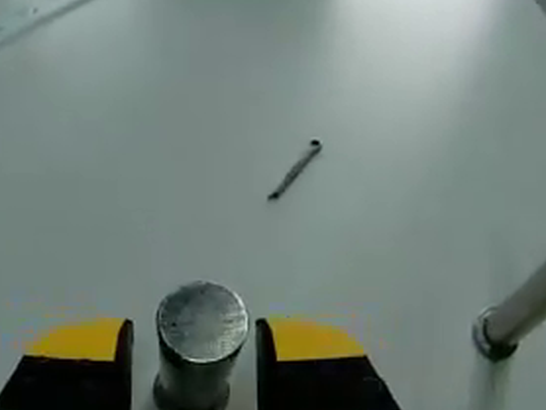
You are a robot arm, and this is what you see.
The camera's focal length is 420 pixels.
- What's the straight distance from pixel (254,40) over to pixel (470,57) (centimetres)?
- roughly 23.1 centimetres
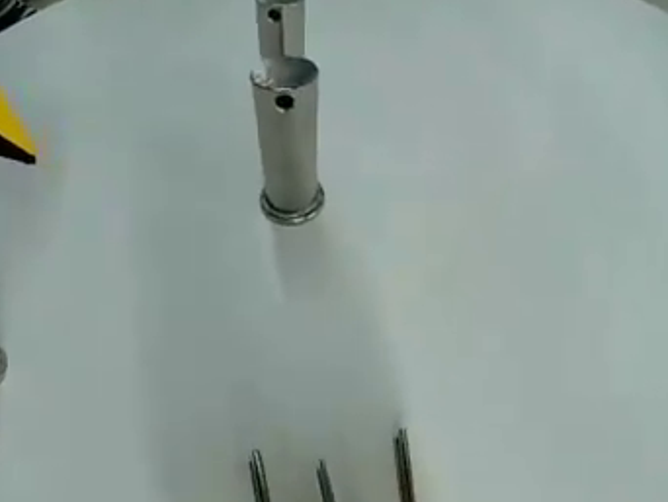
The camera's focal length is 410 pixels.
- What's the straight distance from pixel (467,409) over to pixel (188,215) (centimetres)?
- roughly 12.9 centimetres
